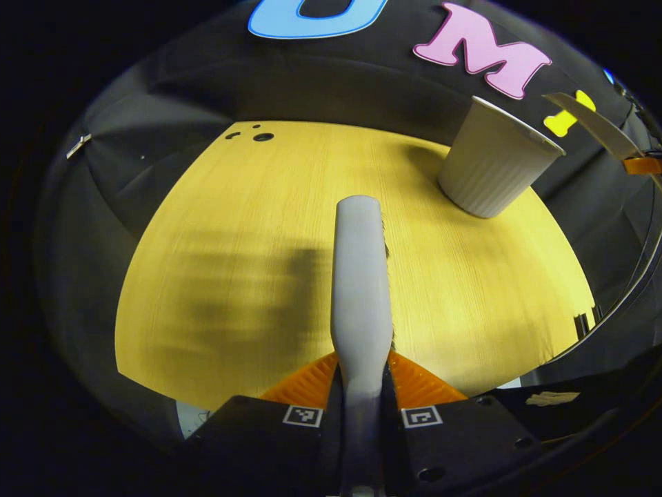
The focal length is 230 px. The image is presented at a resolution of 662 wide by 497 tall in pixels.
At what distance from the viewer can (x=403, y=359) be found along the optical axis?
11.9 centimetres

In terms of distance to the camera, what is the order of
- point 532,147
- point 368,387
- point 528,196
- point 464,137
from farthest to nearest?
point 528,196 > point 464,137 > point 532,147 > point 368,387

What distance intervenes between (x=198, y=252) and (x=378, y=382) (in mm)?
277

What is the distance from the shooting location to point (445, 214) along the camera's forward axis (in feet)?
1.174

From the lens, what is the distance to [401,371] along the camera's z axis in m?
0.105

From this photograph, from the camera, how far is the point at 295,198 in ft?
1.112

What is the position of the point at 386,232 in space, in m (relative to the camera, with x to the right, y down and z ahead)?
(0.081, -0.027, 0.316)

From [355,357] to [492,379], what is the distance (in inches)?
9.91

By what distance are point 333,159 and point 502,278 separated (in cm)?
40.8

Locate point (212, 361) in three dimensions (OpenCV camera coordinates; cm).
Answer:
(-13.6, 13.6, 18.6)

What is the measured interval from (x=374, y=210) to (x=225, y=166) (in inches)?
14.50

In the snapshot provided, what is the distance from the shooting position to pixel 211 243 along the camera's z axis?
27.5 centimetres

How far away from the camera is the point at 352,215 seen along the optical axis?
150 mm

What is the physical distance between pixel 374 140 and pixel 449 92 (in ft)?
0.874

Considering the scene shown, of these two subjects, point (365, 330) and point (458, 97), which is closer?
point (365, 330)

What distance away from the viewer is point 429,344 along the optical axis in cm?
21.8

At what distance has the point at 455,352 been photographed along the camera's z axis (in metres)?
0.211

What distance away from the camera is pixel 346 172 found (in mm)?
396

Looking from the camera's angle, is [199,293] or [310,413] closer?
[310,413]

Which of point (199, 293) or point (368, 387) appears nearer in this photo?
point (368, 387)

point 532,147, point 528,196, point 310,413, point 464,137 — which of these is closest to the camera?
point 310,413

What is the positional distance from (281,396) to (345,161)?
1.452 feet

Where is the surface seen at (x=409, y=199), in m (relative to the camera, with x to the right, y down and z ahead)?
(0.140, -0.102, 0.370)
